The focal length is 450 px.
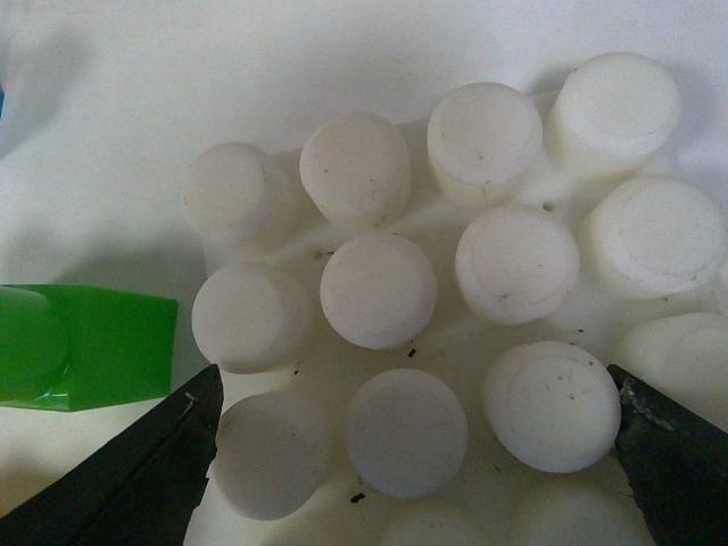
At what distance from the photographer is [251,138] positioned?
14.7cm

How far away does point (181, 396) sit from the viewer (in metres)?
0.09

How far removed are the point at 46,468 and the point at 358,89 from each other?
15.5cm

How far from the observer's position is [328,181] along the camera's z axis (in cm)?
10.5

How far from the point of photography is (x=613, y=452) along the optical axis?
0.09 meters

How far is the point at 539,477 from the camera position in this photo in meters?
0.10

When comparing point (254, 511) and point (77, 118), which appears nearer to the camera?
point (254, 511)

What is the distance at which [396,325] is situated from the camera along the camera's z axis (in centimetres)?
9.5

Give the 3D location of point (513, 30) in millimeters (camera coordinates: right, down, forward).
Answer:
(45, -76, 137)

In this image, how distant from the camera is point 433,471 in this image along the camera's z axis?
8.9 cm

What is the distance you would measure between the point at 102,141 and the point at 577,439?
17.1 cm

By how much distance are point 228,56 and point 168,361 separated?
10.4 cm

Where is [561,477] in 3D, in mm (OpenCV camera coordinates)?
(42, 43, 97)

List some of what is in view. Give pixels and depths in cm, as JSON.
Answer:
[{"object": "green two-stud brick", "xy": [92, 347], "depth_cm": 11.1}]

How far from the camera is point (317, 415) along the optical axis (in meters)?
0.10

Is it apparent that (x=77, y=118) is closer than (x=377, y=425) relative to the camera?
No

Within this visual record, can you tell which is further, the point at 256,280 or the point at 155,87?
the point at 155,87
